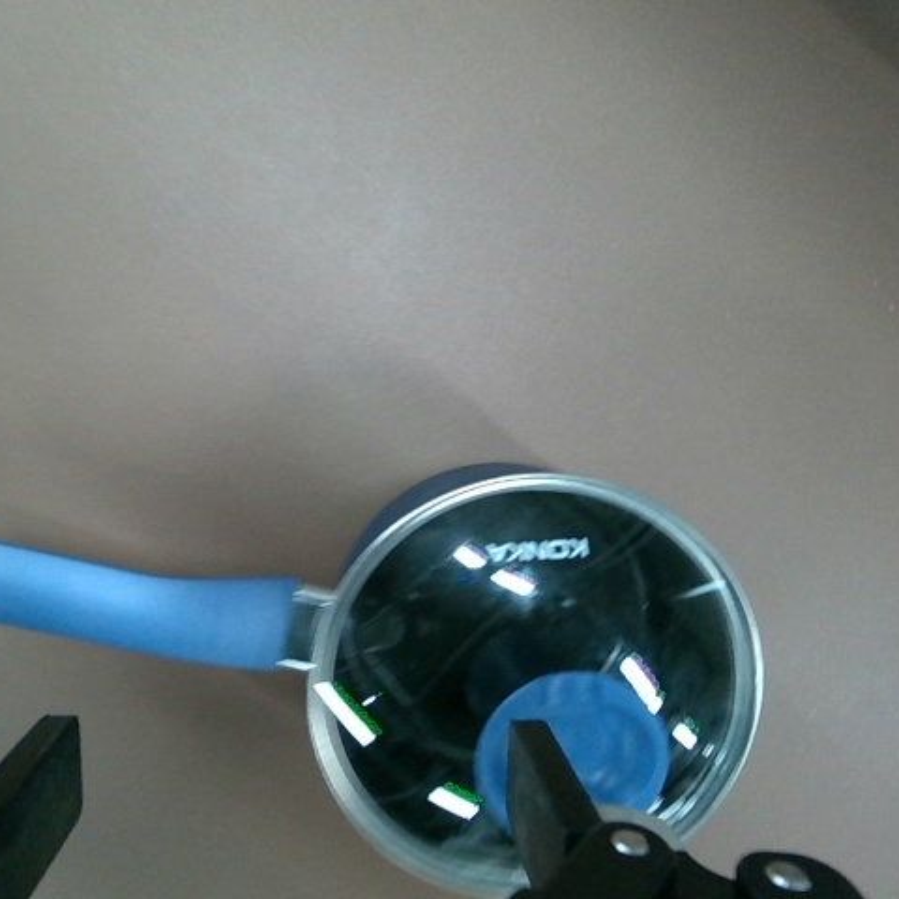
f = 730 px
### In comparison with the lid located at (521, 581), is the handle positioned left or right in the photo?
left

### Is the gripper's fingertip position short of the lid after moving 15 cm forward? Yes or no?
No

